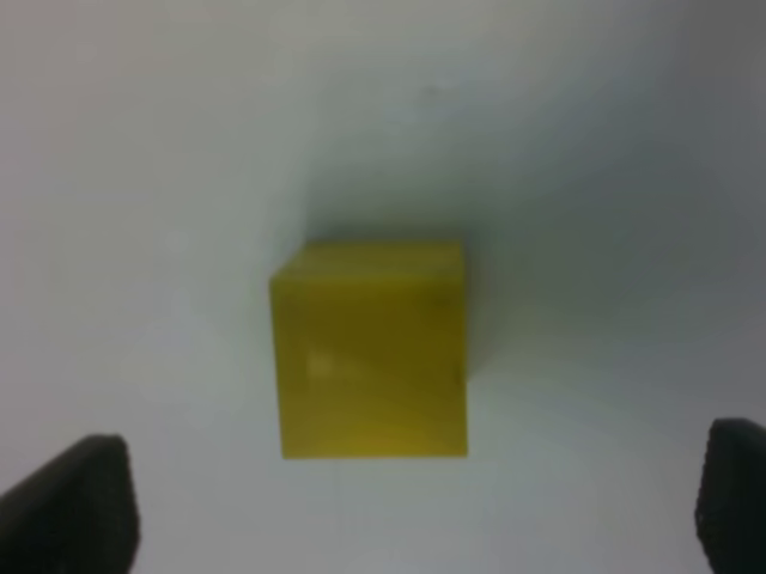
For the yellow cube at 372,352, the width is 3.8 centimeters.
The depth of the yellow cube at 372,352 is 14.3 centimeters.
